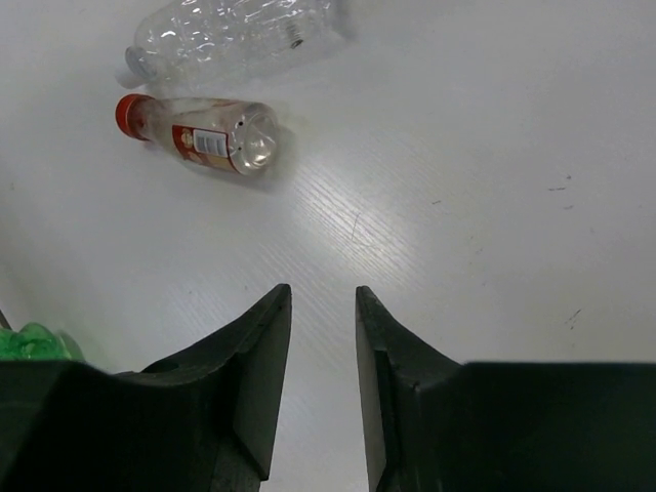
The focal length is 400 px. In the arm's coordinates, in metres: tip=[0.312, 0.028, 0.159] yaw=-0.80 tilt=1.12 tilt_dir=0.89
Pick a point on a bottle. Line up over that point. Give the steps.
Bottle: at (221, 133)
Spot straight below the gripper: (381, 316)
Gap right in the picture ≈ -0.108 m
Gap up in the picture ≈ 0.131 m
Picture right, in the arm's axes = (cos(yaw), sin(yaw)) = (cos(-0.80), sin(-0.80)) = (0.697, -0.717)
Picture up, in the arm's axes = (-sin(yaw), cos(yaw)) = (0.717, 0.697)
Move = gap right × picture right + gap up × picture up = -0.108 × (0.697, -0.717) + 0.131 × (0.717, 0.697) = (0.019, 0.169) m
New position = tip + move = (0.312, 0.028) + (0.019, 0.169) = (0.331, 0.197) m
Distance to move = √(0.019² + 0.169²) = 0.170 m
Already lined up (within 0.02 m)? 0.170 ≥ 0.02, so no
